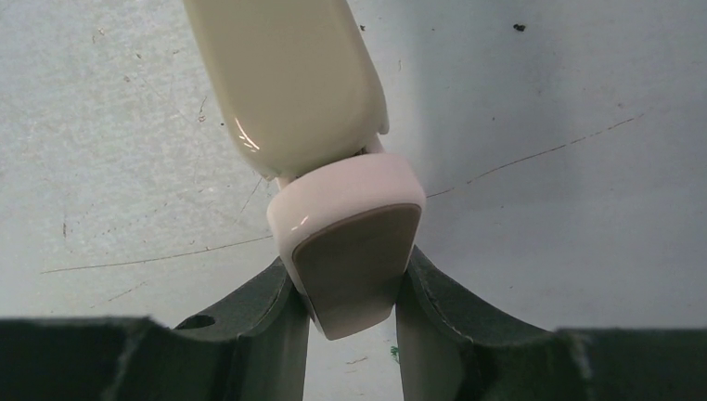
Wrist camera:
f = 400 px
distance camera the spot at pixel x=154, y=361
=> about 3.6cm
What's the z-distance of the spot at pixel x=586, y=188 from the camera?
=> about 15.3cm
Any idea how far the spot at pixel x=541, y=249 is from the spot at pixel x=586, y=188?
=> about 2.9cm
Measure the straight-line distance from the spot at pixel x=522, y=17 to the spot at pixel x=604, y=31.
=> about 2.9cm
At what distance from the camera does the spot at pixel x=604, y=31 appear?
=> about 13.8cm
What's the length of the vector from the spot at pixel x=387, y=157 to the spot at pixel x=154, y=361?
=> about 4.9cm
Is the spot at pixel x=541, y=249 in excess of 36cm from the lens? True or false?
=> false
